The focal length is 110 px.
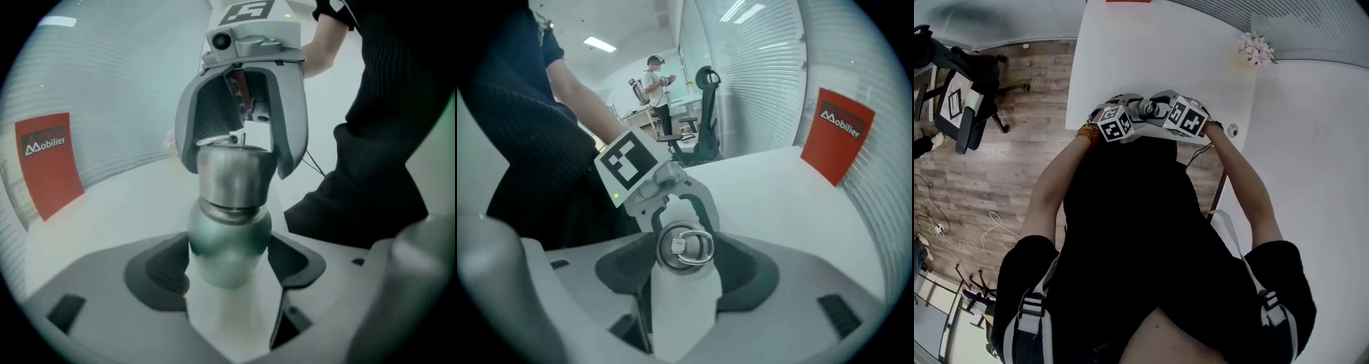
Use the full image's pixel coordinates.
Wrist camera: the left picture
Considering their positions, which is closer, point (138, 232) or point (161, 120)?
point (138, 232)

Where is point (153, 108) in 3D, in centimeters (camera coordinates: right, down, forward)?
(-40.3, -38.9, 44.8)

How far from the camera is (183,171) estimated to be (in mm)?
468

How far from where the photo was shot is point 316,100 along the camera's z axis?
0.66 metres

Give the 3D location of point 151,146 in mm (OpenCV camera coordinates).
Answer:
(-451, -201, 539)

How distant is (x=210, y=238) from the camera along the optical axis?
0.07 m

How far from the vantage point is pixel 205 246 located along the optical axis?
6.8 centimetres

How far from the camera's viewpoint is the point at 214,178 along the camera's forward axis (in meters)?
0.06

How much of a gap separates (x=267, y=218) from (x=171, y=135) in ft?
1.75

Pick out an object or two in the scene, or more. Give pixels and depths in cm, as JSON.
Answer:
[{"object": "travel cup", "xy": [229, 245], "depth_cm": 6.3}]

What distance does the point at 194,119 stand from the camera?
0.08 m

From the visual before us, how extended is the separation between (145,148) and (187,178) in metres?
0.36

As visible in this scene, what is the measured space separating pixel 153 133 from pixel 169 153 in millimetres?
200

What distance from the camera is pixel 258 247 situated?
0.07m

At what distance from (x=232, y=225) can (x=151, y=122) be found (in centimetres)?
69.0

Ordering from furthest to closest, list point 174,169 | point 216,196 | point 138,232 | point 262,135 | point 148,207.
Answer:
point 262,135 > point 174,169 > point 148,207 > point 138,232 > point 216,196

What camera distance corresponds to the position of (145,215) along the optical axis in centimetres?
19.9

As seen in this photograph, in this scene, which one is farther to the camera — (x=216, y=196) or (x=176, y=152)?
(x=176, y=152)
